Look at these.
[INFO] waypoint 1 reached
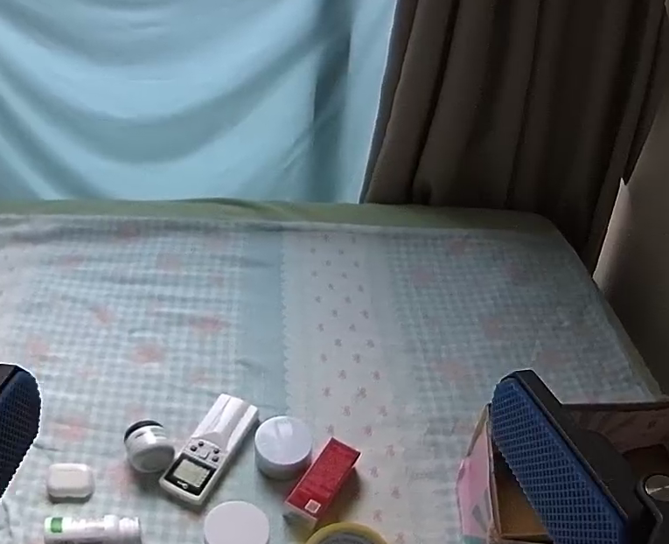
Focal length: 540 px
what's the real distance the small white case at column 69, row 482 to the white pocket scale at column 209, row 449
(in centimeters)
17.7 cm
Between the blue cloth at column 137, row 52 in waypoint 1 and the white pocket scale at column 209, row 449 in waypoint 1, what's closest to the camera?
The white pocket scale
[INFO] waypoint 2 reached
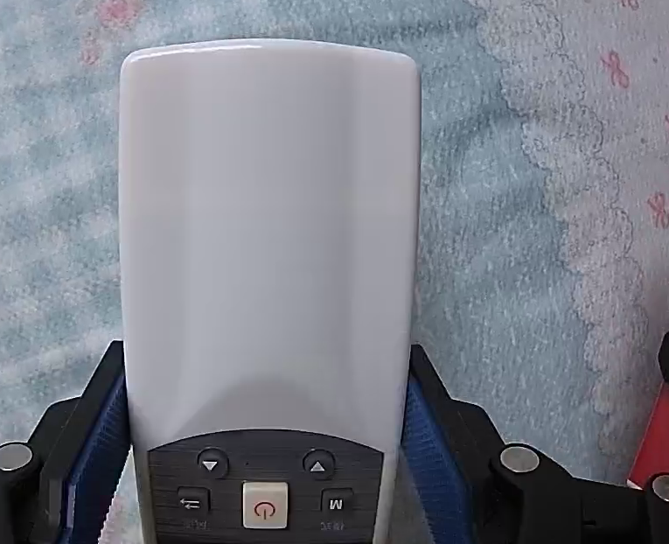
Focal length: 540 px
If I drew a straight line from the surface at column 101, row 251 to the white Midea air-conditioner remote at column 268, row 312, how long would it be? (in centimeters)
8.7 cm
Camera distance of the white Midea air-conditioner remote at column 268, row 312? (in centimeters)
10.0 cm
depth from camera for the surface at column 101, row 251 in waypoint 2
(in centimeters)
16.1 cm
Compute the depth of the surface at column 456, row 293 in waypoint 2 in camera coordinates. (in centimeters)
18.5 cm
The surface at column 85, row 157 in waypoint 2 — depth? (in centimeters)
15.7 cm
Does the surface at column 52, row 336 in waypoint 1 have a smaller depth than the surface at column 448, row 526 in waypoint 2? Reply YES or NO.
NO
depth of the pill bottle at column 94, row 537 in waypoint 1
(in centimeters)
48.0 cm
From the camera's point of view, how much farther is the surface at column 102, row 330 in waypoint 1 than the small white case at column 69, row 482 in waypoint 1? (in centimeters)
20.8 cm
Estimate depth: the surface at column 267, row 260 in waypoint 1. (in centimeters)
92.7 cm
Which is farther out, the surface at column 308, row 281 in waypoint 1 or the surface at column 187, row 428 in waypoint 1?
The surface at column 308, row 281 in waypoint 1
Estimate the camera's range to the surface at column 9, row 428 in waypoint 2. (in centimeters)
16.1 cm
